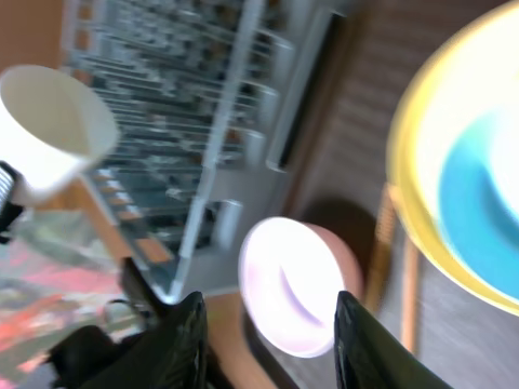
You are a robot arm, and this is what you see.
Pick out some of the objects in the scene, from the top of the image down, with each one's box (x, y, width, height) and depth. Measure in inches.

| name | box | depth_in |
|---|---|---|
| metal dish rack | [62, 0, 280, 304] | 17.6 |
| wooden chopstick | [362, 186, 35, 130] | 11.5 |
| pink cup | [239, 217, 123, 141] | 14.1 |
| wooden chopstick | [401, 237, 19, 117] | 10.8 |

